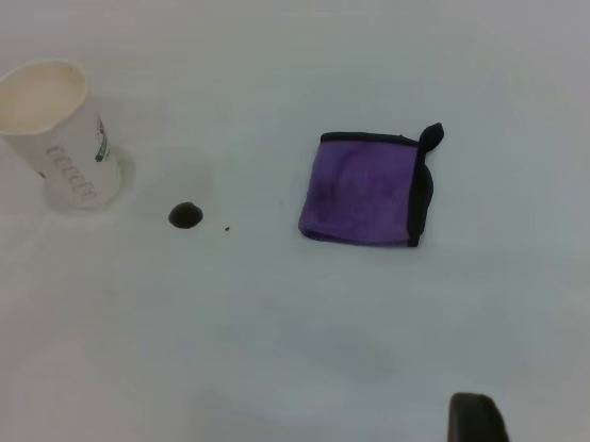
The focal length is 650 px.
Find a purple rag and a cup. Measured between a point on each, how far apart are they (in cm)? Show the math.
Purple rag: at (370, 191), depth ~ 59.3 cm
Cup: at (50, 123), depth ~ 54.2 cm
Offset across the image ~ 27.2 cm
Depth offset = 59.3 - 54.2 = 5.1 cm
Total distance = sqrt(offset across the image**2 + depth offset**2) = sqrt(27.2**2 + 5.1**2) = 27.7 cm
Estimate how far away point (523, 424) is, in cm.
47.7
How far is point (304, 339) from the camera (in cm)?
52.8
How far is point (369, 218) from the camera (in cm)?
57.7
